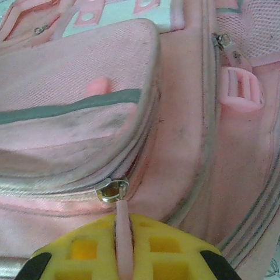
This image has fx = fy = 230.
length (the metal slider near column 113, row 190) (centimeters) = 1.3
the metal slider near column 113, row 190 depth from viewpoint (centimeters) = 9.6
